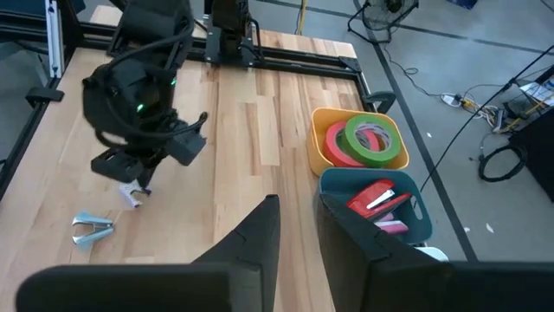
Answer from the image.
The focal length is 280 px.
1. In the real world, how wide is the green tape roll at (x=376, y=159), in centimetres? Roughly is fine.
~12 centimetres
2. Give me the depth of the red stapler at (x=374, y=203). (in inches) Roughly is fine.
~20 inches
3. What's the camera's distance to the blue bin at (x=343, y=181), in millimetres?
~558 millimetres
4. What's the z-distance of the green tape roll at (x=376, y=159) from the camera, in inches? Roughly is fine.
~22 inches
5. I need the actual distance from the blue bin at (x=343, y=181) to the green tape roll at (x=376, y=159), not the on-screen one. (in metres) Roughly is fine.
~0.08 metres
